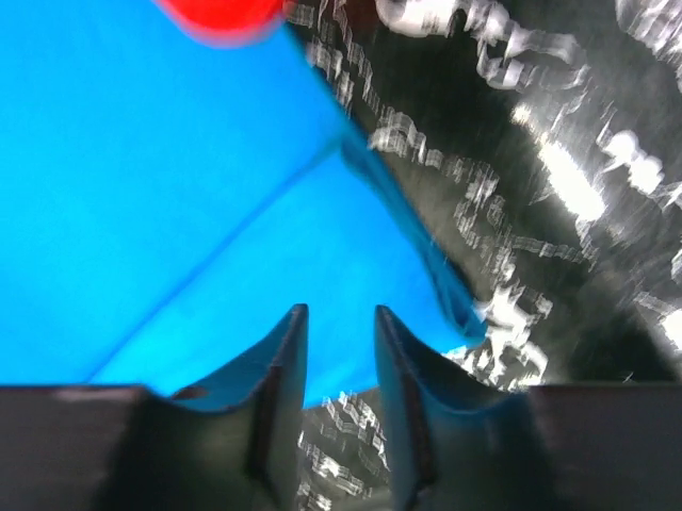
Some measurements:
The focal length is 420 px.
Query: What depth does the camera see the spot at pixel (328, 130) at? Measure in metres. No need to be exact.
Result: About 0.20 m.
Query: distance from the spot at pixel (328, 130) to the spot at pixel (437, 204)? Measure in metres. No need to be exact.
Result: About 0.07 m.
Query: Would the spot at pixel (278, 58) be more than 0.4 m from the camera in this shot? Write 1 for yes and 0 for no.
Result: 0
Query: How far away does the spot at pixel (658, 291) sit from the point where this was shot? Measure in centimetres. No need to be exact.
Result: About 20 cm.
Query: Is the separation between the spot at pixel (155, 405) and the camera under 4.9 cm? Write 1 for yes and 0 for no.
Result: 1
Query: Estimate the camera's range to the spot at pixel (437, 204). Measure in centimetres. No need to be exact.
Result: About 21 cm.
